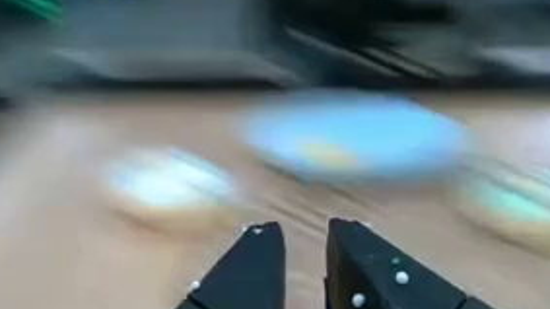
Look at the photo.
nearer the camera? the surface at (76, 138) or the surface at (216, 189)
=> the surface at (216, 189)
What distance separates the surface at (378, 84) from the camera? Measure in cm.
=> roughly 74.7 centimetres
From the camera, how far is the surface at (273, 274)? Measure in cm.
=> roughly 8.3 centimetres
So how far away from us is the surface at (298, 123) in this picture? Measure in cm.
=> roughly 63.3 centimetres
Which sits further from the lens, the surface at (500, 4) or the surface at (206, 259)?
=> the surface at (500, 4)
